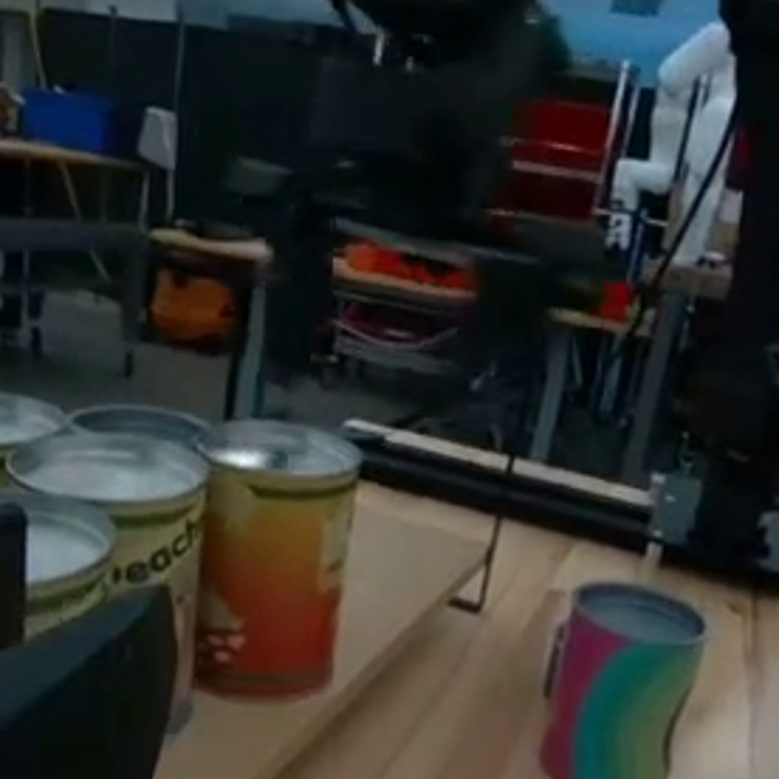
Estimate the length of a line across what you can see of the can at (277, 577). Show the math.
Physical size: about 11.5 cm
Opposite edges: (274, 697), (283, 423)
Apparent size = sqrt((283 - 274)^2 + (697 - 423)^2) = 274 px
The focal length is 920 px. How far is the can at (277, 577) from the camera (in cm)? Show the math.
Depth = focal length * physical size / apparent size = 920 * 11.5 / 274 = 38.6 cm
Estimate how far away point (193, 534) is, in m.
0.333
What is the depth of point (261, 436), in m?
0.384
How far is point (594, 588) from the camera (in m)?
0.436
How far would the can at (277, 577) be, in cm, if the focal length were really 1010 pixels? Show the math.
Depth = focal length * physical size / apparent size = 1010 * 11.5 / 274 = 42.4 cm
